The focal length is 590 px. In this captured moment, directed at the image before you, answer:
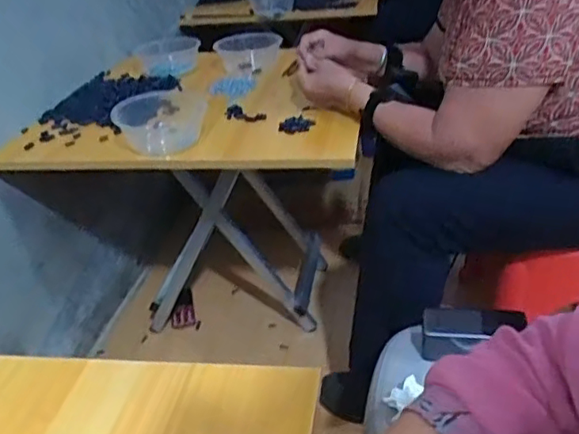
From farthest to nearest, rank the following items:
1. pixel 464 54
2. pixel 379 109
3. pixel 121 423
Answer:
pixel 379 109 → pixel 464 54 → pixel 121 423

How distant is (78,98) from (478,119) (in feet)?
2.517

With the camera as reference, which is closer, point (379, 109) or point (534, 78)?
point (534, 78)

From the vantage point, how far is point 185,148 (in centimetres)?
95.7

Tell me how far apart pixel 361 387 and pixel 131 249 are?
693 millimetres

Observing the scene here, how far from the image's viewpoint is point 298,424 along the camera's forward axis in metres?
0.449

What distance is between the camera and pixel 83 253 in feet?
4.215

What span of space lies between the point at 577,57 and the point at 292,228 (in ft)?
2.684

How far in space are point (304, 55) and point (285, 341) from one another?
0.622 meters

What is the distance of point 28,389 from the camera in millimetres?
508

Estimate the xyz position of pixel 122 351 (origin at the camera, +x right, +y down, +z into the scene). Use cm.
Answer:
(-37.6, 30.2, 134.0)

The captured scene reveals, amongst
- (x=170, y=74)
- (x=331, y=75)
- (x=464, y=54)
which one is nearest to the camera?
(x=464, y=54)

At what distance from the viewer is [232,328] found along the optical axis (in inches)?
54.35

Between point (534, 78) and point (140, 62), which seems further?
point (140, 62)

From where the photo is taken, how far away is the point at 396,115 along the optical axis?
0.859 metres

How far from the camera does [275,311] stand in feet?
4.529

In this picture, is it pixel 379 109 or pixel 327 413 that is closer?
pixel 379 109

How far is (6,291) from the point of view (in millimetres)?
1060

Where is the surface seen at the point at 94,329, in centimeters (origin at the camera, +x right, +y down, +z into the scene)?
(-43.2, 25.0, 132.1)

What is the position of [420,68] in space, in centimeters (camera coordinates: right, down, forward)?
(25.2, -28.6, 113.1)

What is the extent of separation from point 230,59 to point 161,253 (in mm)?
501

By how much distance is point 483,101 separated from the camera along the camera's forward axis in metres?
0.789

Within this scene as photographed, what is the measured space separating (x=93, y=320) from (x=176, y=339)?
0.187 metres
